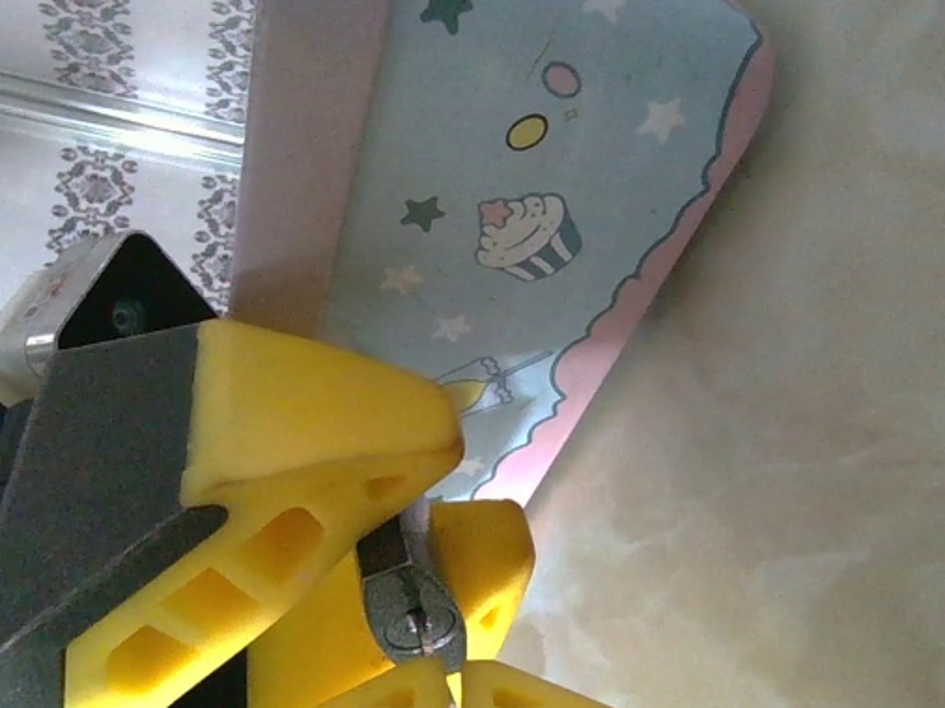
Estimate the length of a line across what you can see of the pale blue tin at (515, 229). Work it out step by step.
Actual span ≈ 7.1 cm
Endpoints: (242, 216), (688, 238)
Span in the image = sqrt((688 - 242)^2 + (238 - 216)^2) = 447 px
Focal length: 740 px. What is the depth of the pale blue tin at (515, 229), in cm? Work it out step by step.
Depth = focal length * actual span / span in the image = 740 * 7.1 / 447 = 11.8 cm
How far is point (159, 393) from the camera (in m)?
0.101
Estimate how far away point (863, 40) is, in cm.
10.2
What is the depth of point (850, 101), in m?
0.103
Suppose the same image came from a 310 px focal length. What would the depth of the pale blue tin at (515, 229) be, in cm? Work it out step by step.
Depth = focal length * actual span / span in the image = 310 * 7.1 / 447 = 4.9 cm
